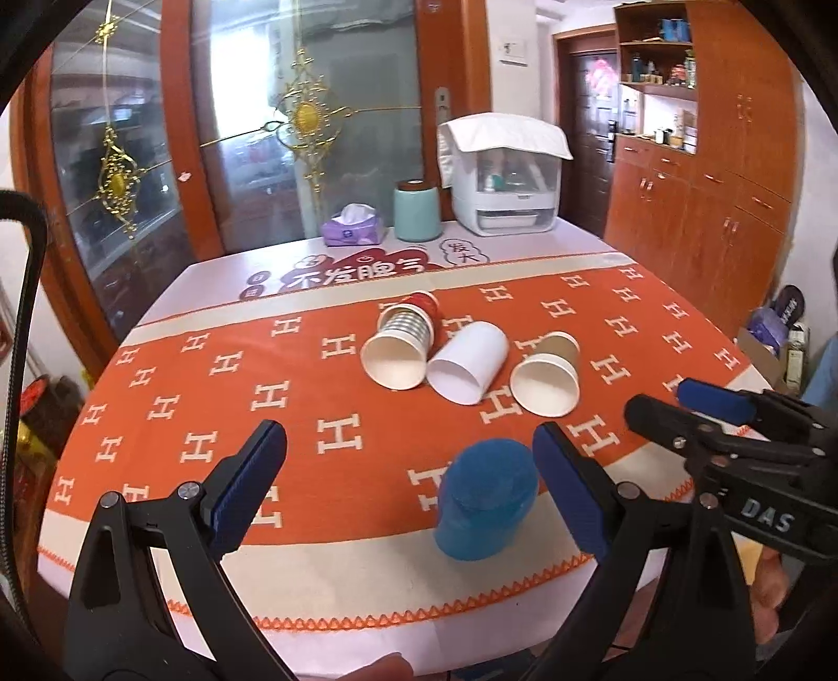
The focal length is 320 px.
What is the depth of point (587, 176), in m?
2.63
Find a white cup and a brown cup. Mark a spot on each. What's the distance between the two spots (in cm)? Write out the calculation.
White cup: at (469, 362), depth: about 31.6 cm
Brown cup: at (548, 375), depth: about 30.9 cm
Gap in the image plane: about 8.4 cm
Depth gap = 31.6 - 30.9 = 0.7 cm
Distance = sqrt(gap in the image plane^2 + depth gap^2) = sqrt(8.4^2 + 0.7^2) = 8.4 cm
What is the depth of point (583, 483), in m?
0.07
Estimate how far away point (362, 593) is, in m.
0.18
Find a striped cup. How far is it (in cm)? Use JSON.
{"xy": [398, 351], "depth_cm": 34.8}
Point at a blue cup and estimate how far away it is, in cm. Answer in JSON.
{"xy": [485, 503], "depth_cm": 15.9}
